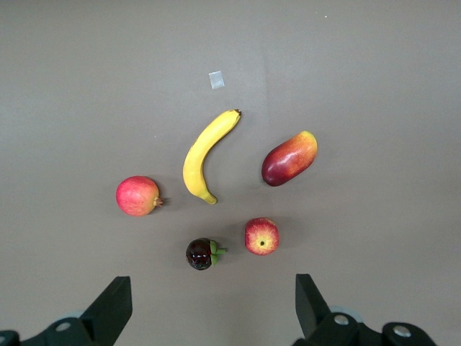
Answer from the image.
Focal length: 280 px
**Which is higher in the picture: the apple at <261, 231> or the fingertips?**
The apple at <261, 231> is higher in the picture.

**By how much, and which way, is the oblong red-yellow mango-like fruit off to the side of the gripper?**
Around 4.4 inches right.

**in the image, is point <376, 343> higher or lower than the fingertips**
In the image, point <376, 343> appears lower than the fingertips.

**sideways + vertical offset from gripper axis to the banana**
Move 0.0 inches right and 5.3 inches up to align with the banana.

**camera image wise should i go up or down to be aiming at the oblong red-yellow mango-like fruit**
The gripper should go up.

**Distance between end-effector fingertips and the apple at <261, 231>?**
Roughly 14.3 inches.

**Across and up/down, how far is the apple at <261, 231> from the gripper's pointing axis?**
To line the gripper up with the apple at <261, 231> in its own frame, it should move 2.5 inches right and 2.8 inches down.

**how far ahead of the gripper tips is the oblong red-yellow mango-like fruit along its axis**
About 13.0 inches along the axis.

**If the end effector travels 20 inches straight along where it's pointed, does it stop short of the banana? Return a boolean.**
false

